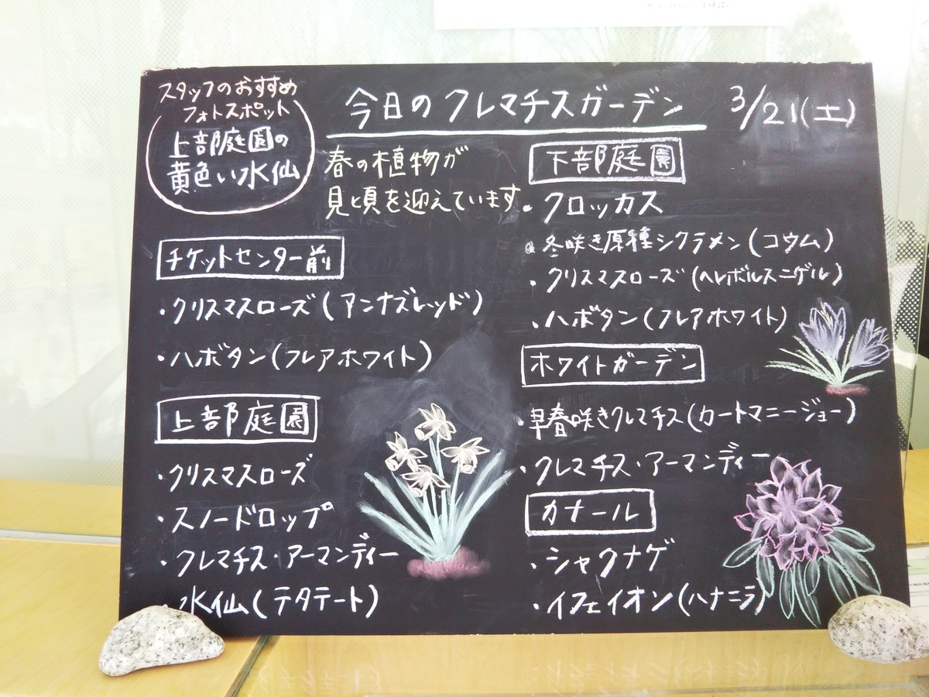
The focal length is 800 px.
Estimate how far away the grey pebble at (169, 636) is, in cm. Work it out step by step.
Edges: (99, 664), (223, 640)
Real size ≈ 9.2 cm
Apparent size = √((223 - 99)² + (664 - 640)²) = 126 px
Depth = focal length × real size / apparent size = 800 × 9.2 / 126 = 58.4 cm
